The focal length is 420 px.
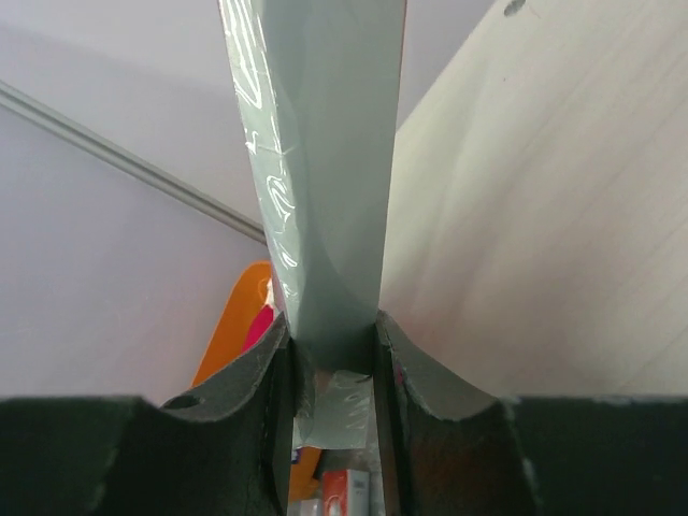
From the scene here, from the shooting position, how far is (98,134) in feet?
2.347

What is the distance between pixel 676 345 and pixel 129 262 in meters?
0.814

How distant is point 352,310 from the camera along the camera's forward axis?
11.5 cm

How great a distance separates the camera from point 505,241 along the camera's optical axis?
156 millimetres

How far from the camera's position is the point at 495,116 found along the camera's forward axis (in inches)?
7.44

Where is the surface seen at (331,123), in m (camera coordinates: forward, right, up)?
(0.081, -0.002, 0.026)

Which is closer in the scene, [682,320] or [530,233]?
[682,320]

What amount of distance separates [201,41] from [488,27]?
0.282 m

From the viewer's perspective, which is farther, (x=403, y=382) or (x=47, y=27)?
(x=47, y=27)

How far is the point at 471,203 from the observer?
17.8 centimetres

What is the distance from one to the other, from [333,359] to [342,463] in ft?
1.942

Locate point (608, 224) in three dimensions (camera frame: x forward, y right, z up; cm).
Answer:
(13.0, 8.3, 1.1)

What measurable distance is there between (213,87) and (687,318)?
464mm

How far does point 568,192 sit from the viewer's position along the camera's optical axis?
145 millimetres

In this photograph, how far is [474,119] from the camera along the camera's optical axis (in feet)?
0.653

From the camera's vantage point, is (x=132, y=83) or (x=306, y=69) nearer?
(x=306, y=69)

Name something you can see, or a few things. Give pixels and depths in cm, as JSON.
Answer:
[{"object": "cream board", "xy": [548, 215], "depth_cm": 14.7}]

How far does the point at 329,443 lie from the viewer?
0.142 meters
